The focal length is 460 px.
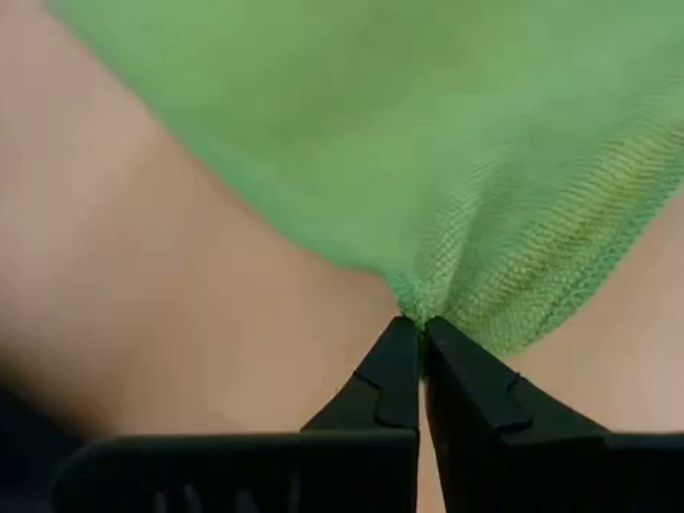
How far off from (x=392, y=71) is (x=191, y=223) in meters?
0.124

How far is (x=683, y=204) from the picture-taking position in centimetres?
22.9

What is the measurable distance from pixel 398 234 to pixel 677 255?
0.152 meters

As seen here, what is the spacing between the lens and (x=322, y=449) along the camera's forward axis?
0.034m

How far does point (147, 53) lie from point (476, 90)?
16.1 centimetres

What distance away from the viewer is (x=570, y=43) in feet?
0.711

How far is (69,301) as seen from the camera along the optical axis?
0.231m

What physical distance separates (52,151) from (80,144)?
14 mm

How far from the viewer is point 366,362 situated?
0.077 m

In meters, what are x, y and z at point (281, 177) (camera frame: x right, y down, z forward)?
(-0.029, -0.039, 0.230)

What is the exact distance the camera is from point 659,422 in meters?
0.228

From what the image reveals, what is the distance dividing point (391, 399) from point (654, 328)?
0.745ft

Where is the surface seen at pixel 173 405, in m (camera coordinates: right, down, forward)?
(-0.082, 0.073, 0.230)

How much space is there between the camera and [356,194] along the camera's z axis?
221mm

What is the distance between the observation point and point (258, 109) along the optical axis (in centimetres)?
23.0

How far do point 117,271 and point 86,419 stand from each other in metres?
0.074

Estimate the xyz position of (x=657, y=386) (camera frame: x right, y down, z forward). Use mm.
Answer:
(165, 68, 228)

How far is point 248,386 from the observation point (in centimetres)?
22.9
